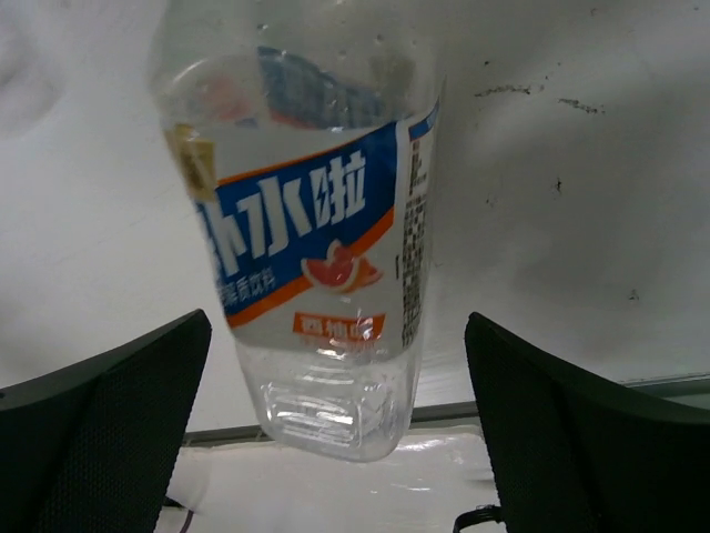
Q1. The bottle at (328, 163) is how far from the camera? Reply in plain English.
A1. 0.086 metres, roughly.

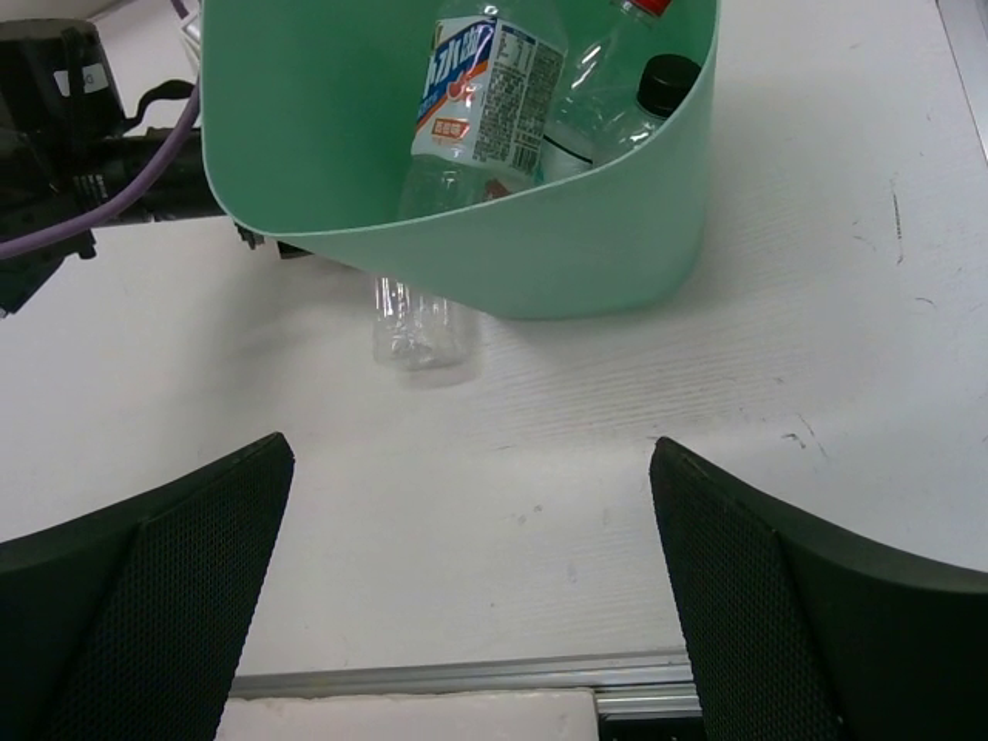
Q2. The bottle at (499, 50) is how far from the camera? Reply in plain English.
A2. 0.306 metres, roughly.

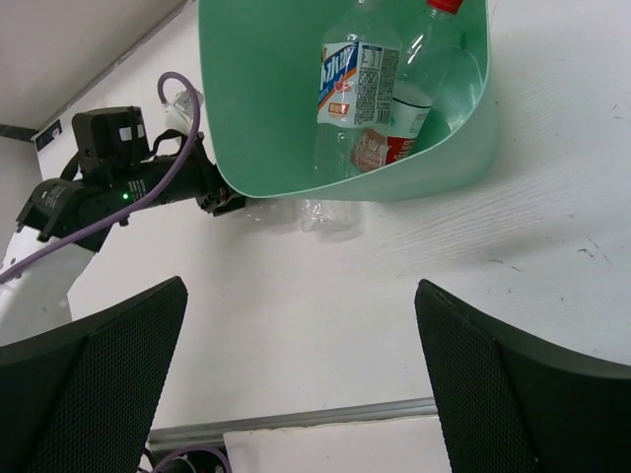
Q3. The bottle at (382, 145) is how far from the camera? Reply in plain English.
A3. 0.398 metres, roughly.

